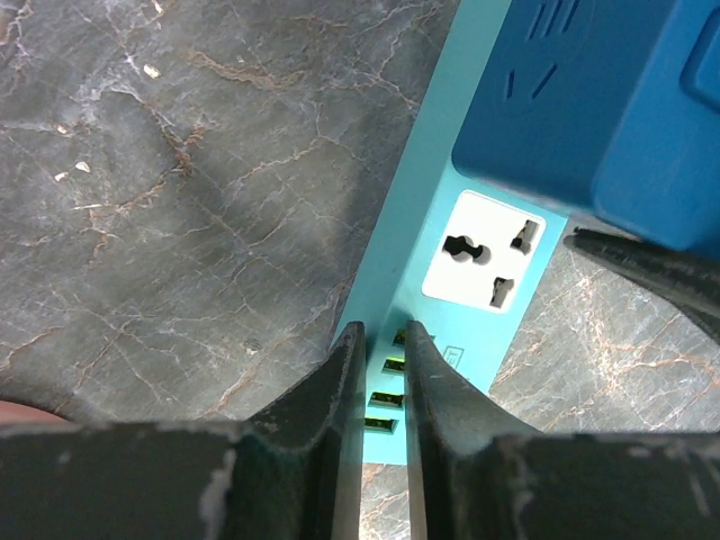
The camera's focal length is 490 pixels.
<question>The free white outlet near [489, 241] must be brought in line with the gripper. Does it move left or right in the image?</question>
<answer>left</answer>
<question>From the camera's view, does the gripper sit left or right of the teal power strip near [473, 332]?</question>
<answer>left</answer>
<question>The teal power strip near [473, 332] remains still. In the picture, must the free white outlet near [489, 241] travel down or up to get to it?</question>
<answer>down</answer>
